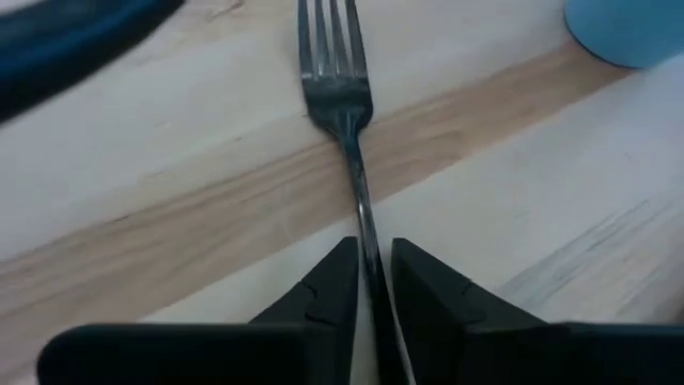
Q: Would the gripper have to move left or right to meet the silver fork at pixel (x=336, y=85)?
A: left
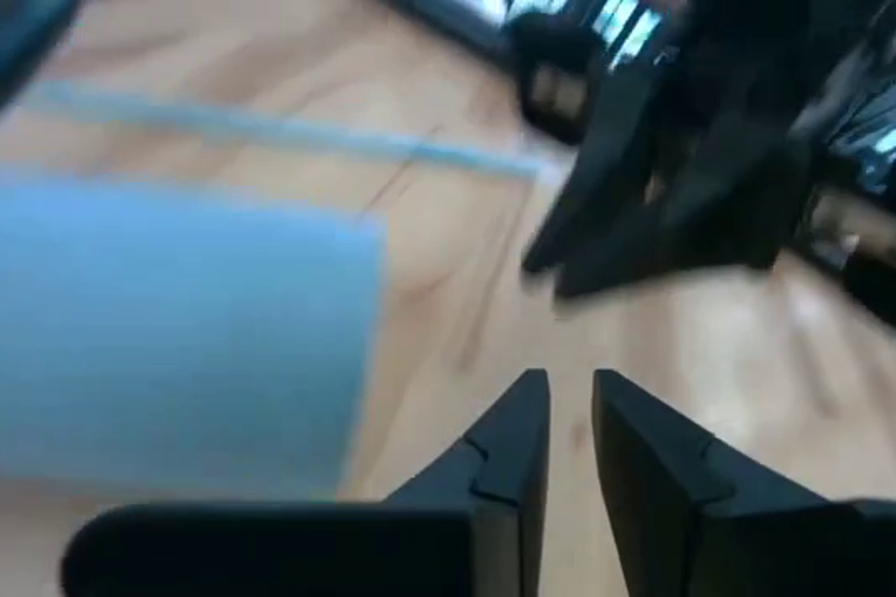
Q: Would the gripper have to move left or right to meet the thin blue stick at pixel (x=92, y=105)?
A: left
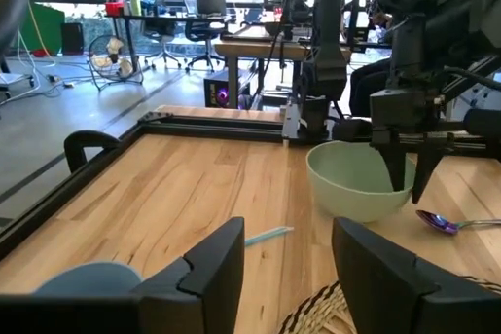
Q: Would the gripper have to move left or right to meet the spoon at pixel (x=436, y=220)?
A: right
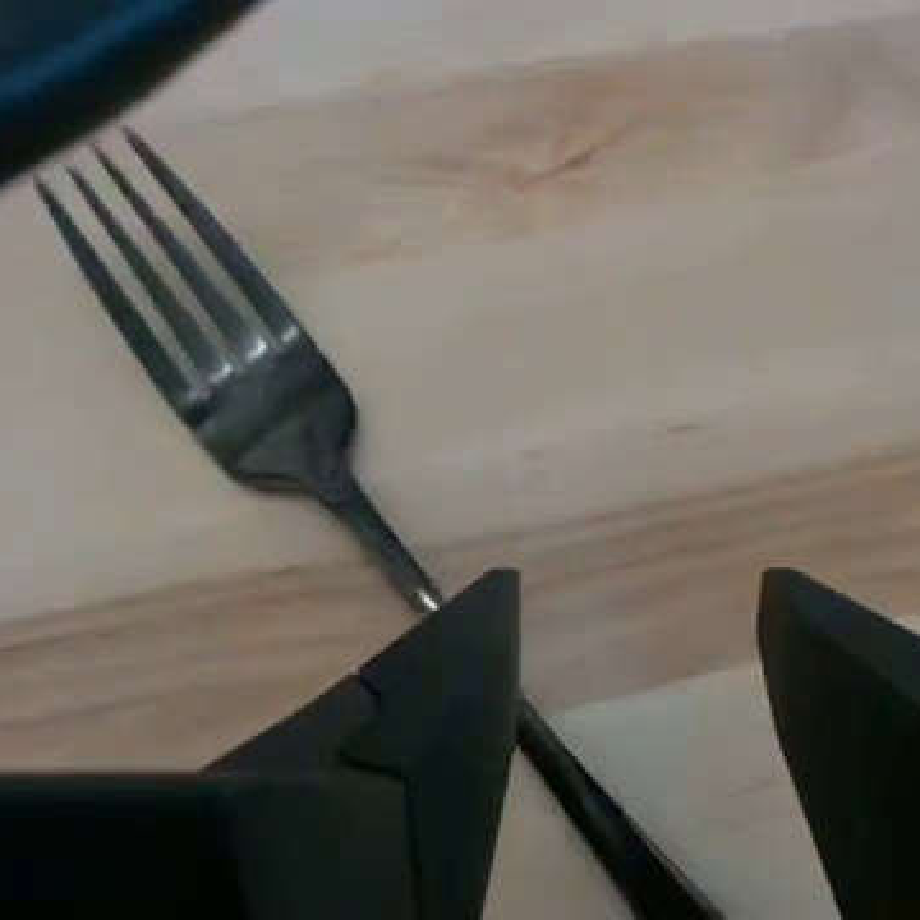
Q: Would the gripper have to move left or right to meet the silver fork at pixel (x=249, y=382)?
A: left
